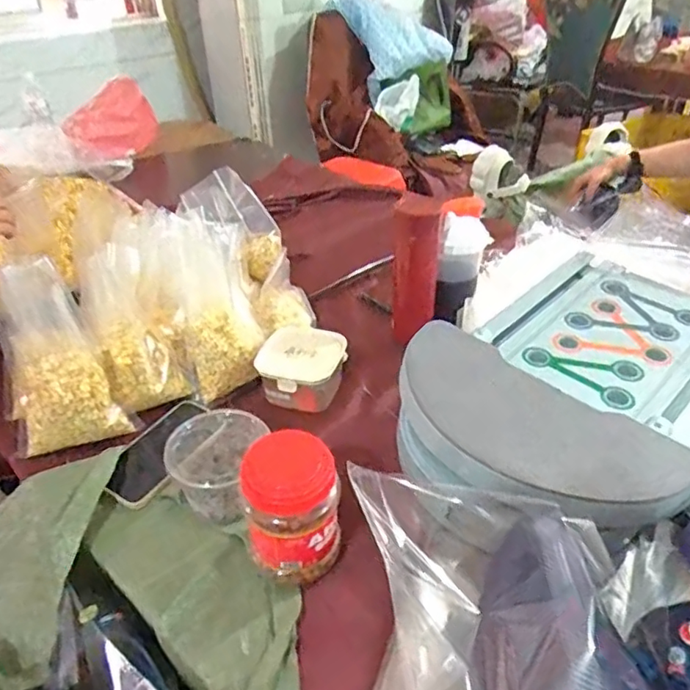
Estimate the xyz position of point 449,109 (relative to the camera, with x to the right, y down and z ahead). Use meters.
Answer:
(0.391, -0.881, 2.158)

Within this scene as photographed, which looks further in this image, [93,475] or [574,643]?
[93,475]

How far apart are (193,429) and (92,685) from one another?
0.852 feet

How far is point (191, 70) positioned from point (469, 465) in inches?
93.06

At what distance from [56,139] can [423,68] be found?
1255 mm

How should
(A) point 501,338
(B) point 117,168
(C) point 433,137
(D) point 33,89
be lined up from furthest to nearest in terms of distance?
1. (C) point 433,137
2. (D) point 33,89
3. (B) point 117,168
4. (A) point 501,338

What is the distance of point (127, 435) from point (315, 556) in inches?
12.37

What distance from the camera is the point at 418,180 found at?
192.8cm

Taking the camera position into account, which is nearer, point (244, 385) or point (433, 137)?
point (244, 385)

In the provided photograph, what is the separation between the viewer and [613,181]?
1340 millimetres

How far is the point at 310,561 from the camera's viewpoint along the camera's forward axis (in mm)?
558

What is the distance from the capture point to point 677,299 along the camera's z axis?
2.678 ft

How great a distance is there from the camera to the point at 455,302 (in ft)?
2.85

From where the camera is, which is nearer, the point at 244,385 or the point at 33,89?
the point at 244,385

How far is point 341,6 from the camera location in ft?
6.43

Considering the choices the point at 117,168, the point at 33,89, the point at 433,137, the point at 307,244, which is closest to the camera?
the point at 307,244

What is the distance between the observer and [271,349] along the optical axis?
0.76 meters

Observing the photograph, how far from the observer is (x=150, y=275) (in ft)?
2.60

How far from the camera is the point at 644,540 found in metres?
0.58

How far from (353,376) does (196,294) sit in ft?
0.81

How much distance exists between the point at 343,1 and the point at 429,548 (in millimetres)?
2003

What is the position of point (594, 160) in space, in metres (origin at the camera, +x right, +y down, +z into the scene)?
(0.627, -0.463, 1.449)

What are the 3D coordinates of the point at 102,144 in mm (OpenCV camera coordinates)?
(-615, -507, 1465)
